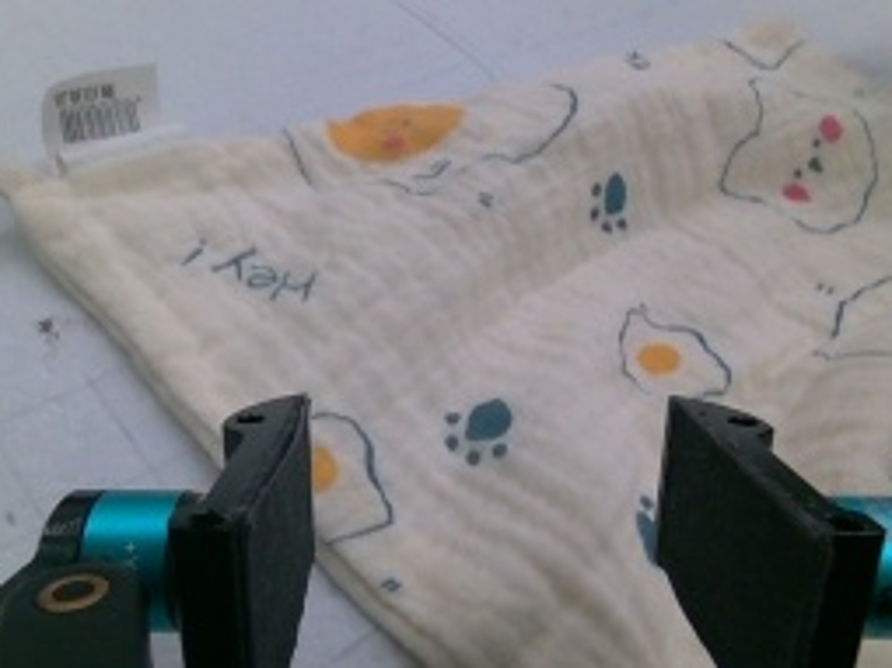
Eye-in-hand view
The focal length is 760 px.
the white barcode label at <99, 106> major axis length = 31mm
